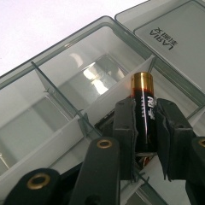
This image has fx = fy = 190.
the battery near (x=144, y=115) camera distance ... 8.7 cm
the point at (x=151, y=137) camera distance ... 8.3 cm
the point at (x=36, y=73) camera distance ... 13.3 cm
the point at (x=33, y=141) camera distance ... 14.4 cm
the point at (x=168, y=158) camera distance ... 7.1 cm
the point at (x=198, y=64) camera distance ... 15.8 cm
